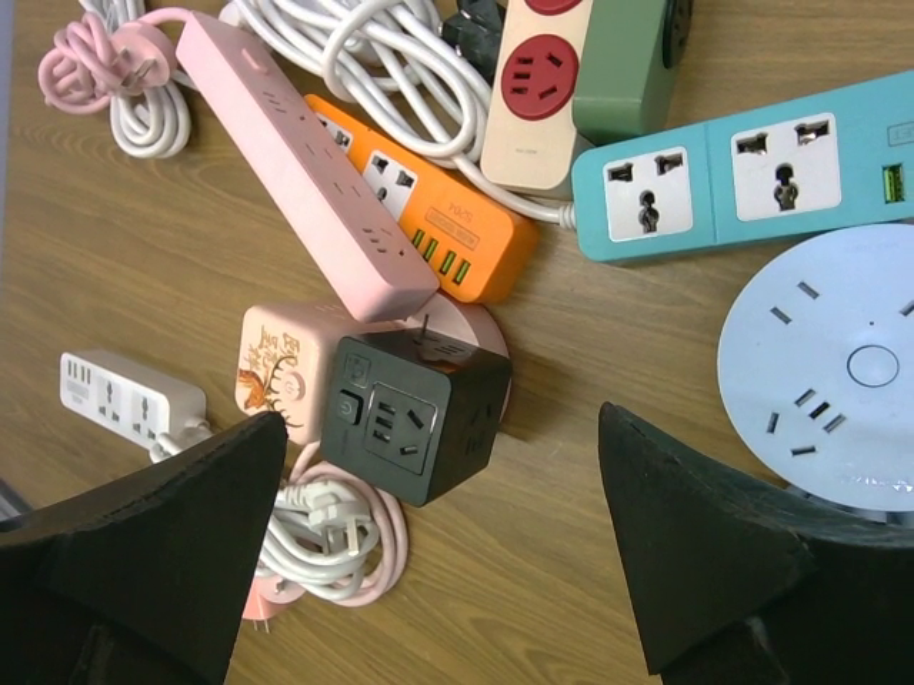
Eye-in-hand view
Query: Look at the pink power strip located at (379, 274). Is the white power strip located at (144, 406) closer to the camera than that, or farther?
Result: farther
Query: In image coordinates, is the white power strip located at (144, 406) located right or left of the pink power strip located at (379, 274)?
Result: left
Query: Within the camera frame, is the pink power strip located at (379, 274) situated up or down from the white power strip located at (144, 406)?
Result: up
